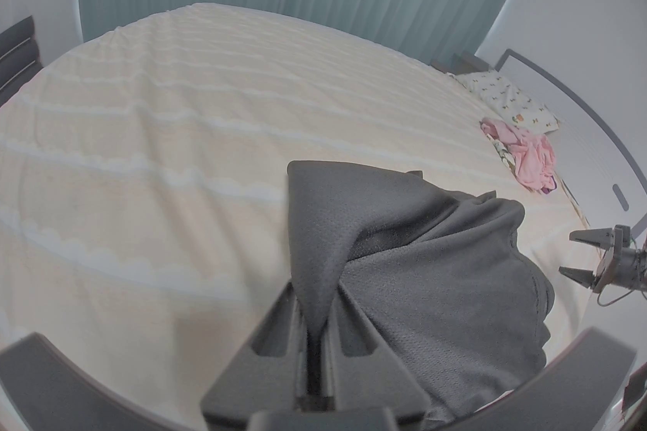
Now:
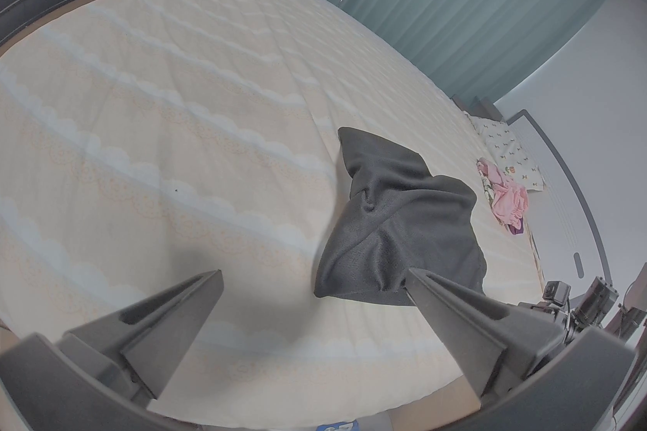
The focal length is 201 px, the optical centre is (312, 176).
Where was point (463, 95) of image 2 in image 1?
[441, 57]
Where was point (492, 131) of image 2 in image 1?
[484, 83]
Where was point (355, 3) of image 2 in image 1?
[295, 1]
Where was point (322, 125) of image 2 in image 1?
[183, 184]
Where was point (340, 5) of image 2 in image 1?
[281, 11]
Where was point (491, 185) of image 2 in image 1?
[507, 149]
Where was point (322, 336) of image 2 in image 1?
out of view
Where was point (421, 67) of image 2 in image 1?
[387, 44]
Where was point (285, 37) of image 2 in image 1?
[171, 67]
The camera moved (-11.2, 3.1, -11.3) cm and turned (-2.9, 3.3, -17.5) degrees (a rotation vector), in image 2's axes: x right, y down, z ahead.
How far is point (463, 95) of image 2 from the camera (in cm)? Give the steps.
In image 1: (441, 57)
Lens distortion: too large to triangulate
Estimated depth ≈ 152.0 cm
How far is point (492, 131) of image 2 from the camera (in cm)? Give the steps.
In image 1: (484, 83)
Lens distortion: too large to triangulate
Estimated depth ≈ 113.7 cm
